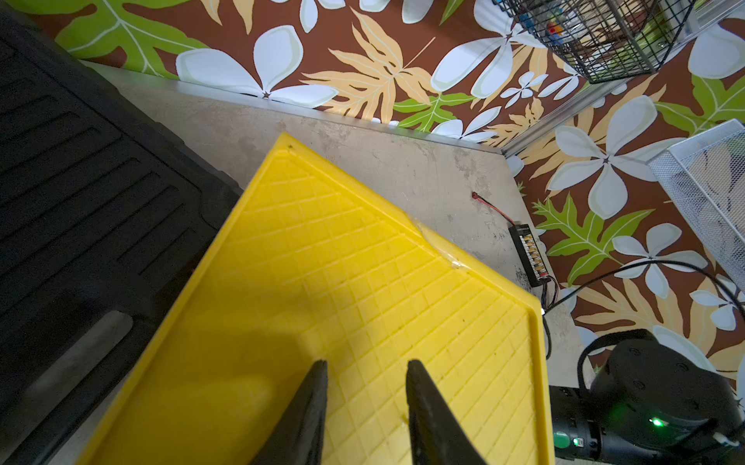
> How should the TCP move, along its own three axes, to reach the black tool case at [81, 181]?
212 millimetres to the left, 31 millimetres up, 123 millimetres forward
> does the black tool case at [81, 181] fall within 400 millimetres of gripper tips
Yes
